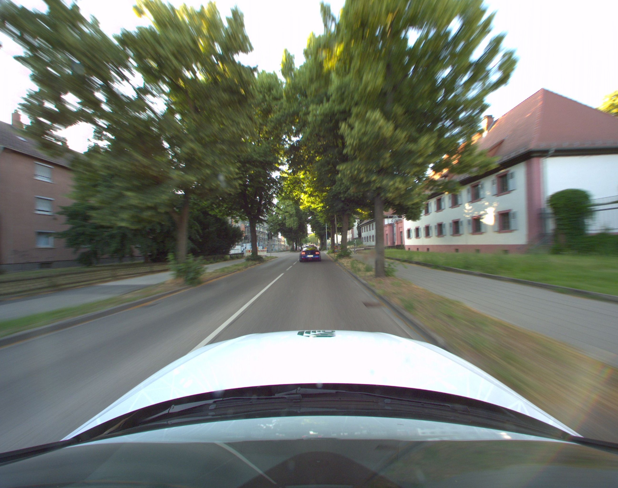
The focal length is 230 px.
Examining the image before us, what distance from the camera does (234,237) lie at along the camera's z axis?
29.2 meters

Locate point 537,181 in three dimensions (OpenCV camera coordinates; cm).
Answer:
(1514, -409, 1564)

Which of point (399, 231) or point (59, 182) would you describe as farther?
point (399, 231)

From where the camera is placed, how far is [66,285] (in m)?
8.94

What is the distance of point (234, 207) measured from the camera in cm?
1993

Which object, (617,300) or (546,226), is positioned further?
(546,226)

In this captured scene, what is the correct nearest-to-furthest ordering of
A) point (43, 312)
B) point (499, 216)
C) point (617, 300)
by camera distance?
1. point (617, 300)
2. point (43, 312)
3. point (499, 216)

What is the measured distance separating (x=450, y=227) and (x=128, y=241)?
3023 cm

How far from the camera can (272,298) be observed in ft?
22.5

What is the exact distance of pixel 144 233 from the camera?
1828 cm

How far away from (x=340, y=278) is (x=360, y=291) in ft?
10.5

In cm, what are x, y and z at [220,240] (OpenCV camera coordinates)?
(-1047, -28, 2601)

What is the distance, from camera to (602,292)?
5.28 meters

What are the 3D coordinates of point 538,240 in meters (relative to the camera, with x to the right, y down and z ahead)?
(15.16, -0.17, 15.54)

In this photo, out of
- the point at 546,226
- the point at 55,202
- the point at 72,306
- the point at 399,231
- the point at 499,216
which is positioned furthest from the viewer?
the point at 399,231

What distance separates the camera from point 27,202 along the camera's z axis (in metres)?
18.1

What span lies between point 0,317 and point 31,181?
20.7 m

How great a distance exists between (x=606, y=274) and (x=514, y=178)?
13.4 meters

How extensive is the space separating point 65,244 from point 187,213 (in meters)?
19.8

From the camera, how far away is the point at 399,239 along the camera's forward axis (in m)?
41.8

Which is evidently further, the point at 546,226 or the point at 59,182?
the point at 59,182

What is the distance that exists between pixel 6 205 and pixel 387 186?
26498mm

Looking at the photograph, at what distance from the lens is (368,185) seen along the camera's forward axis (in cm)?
862
